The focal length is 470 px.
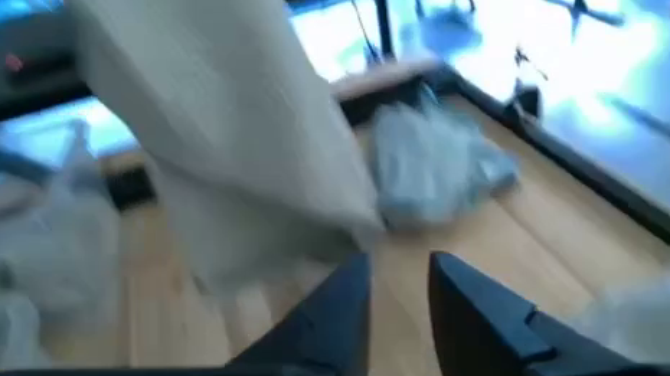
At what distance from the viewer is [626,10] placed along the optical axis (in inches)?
114.74

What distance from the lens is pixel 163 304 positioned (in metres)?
0.49

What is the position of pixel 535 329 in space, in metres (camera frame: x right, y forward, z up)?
(0.029, 0.066, -0.021)

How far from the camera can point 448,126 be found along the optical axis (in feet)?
1.72

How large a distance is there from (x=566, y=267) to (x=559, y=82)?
7.499 feet

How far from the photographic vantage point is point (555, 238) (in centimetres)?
45.5

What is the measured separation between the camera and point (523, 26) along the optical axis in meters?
3.04

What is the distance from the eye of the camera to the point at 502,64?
2688 mm

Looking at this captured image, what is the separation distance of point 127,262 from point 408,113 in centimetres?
36.6

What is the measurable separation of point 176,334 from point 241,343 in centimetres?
6.9

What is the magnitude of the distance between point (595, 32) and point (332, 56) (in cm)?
167.5

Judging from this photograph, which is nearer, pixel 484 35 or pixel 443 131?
pixel 443 131

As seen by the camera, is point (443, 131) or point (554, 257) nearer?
point (554, 257)

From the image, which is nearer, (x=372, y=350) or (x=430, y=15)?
(x=372, y=350)

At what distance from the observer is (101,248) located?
0.53 m

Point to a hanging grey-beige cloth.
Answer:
[221, 117]

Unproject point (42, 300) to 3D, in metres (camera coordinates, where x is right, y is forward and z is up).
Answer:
(-0.282, 0.464, -0.109)

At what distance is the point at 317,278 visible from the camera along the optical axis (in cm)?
47.5
